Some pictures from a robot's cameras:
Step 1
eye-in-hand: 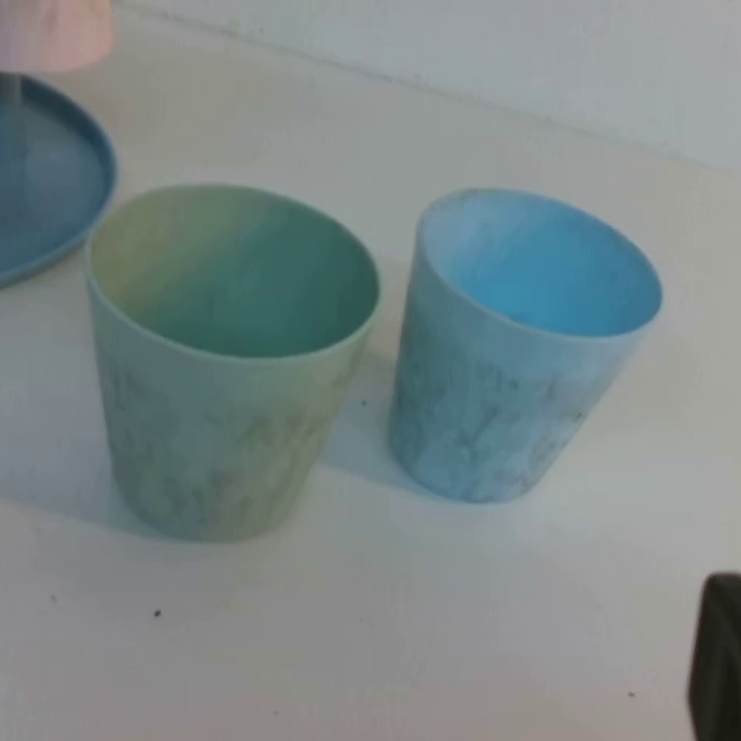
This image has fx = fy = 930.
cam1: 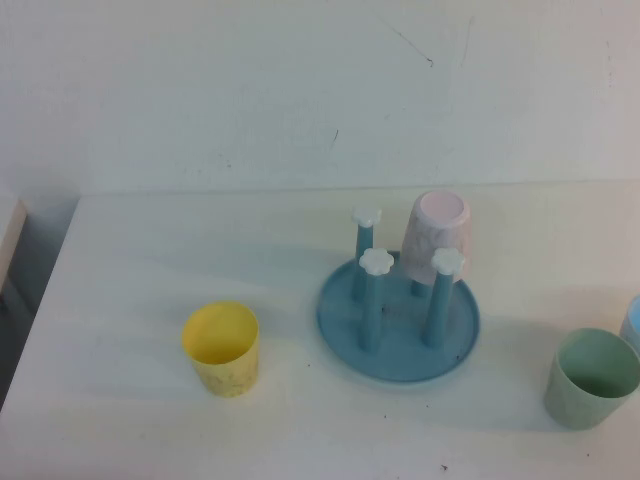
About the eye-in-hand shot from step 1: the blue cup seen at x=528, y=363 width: 68 mm
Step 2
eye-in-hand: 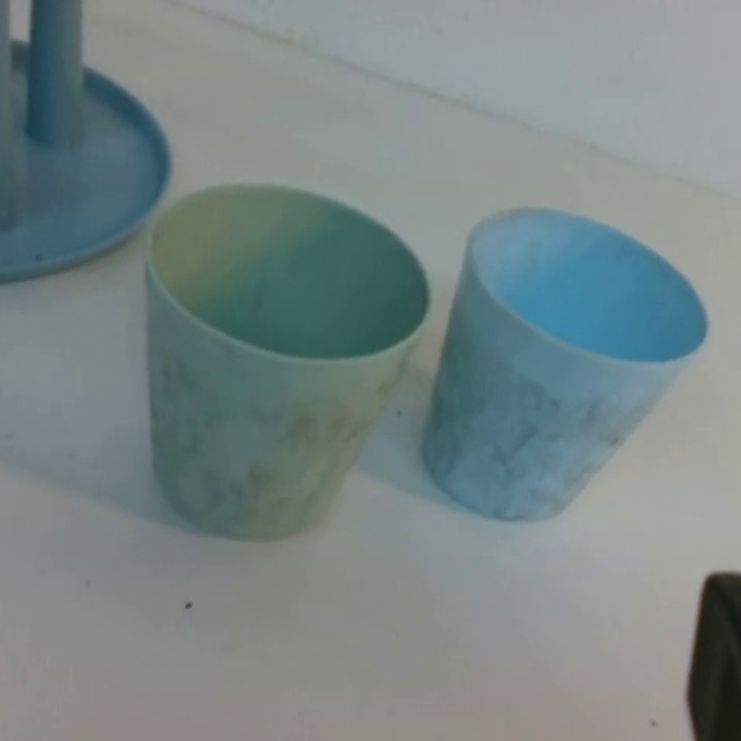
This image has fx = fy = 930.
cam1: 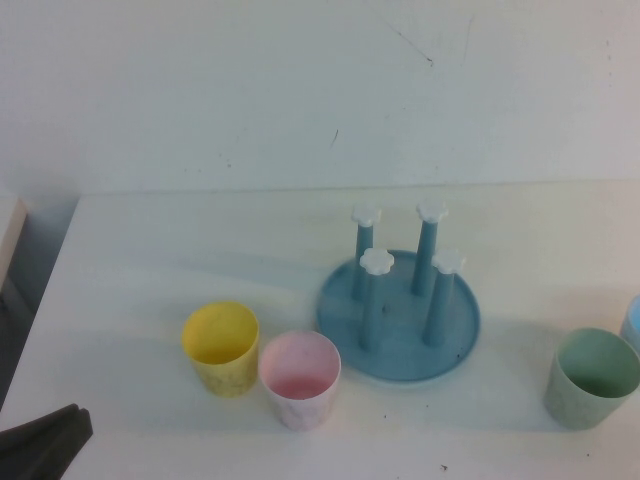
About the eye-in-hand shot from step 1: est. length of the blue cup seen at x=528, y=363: 104 mm
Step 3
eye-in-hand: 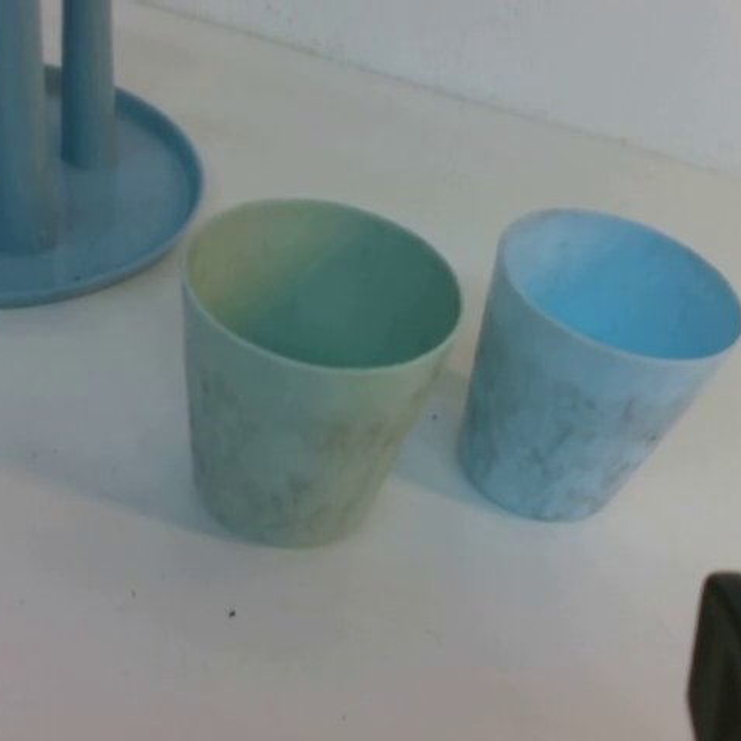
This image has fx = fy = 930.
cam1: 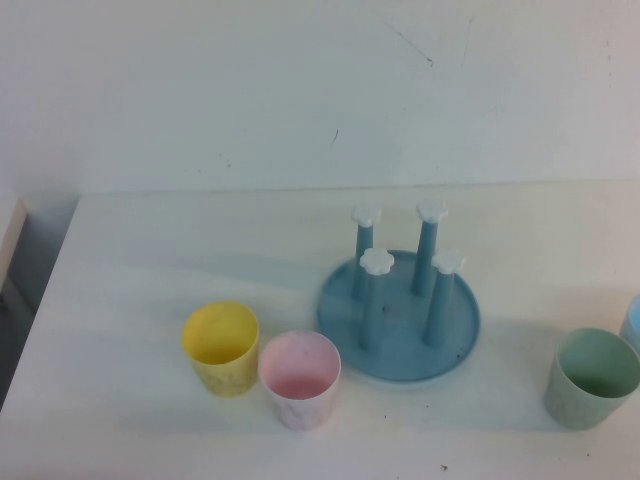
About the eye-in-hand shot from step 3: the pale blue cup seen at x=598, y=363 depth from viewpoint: 262 mm
